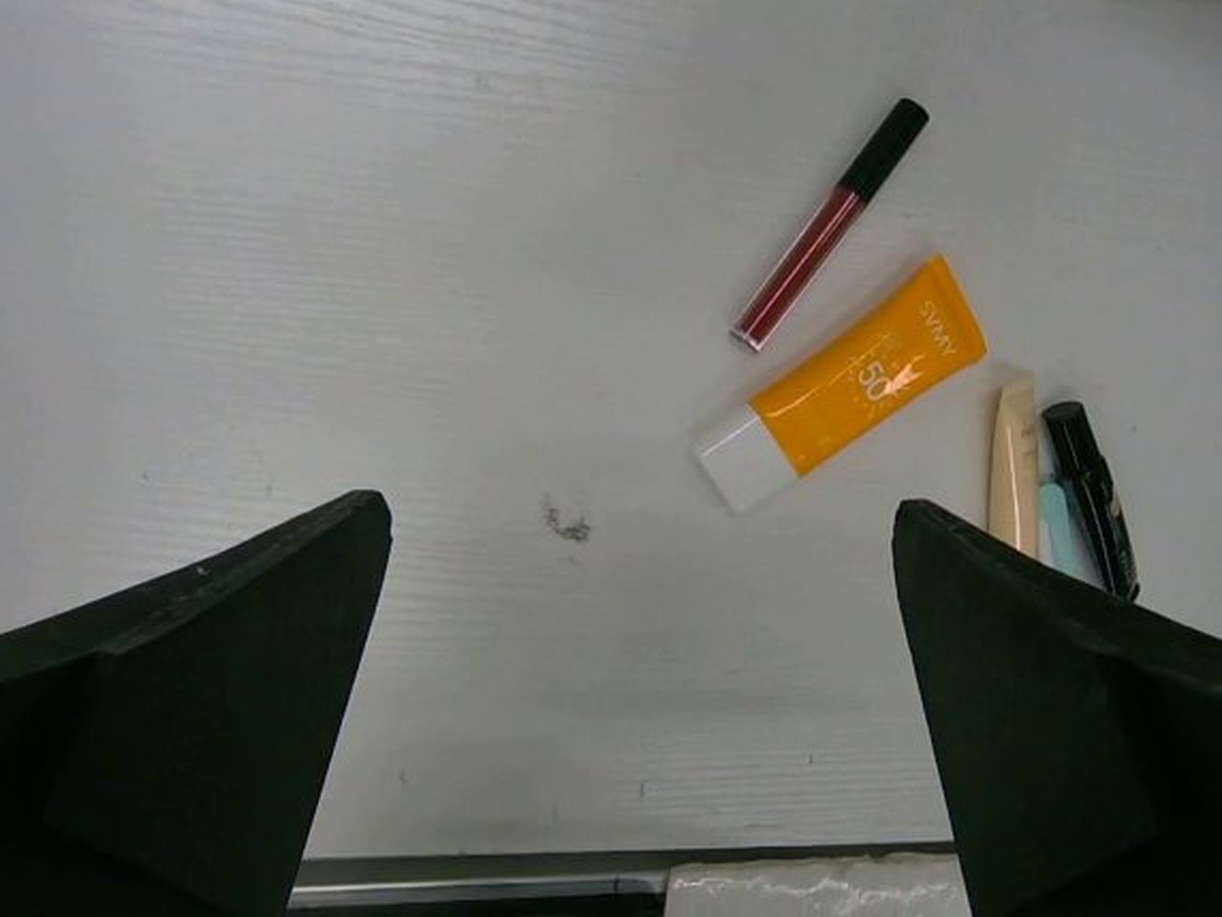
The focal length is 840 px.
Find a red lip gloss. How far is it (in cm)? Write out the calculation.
Location: (891, 142)
Edge pixels: (743, 340), (917, 106)
Apparent size = sqrt((917 - 743)^2 + (340 - 106)^2) = 292 px
True size ≈ 10.2 cm
Depth = focal length * true size / apparent size = 840 * 10.2 / 292 = 29.3 cm
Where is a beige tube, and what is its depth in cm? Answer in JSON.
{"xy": [1013, 516], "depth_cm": 32.8}
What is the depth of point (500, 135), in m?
0.28
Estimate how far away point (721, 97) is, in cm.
28.9
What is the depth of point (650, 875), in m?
0.35
